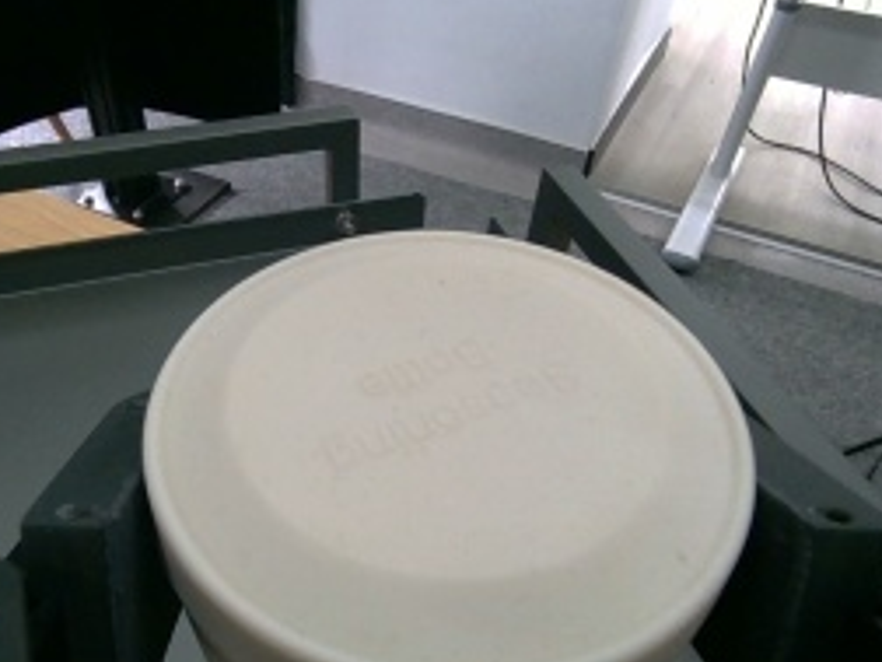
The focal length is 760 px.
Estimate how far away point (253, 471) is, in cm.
7.2
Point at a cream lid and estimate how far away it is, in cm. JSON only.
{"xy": [449, 499], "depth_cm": 7.0}
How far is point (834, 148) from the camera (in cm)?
194.8
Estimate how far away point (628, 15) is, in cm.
167.7
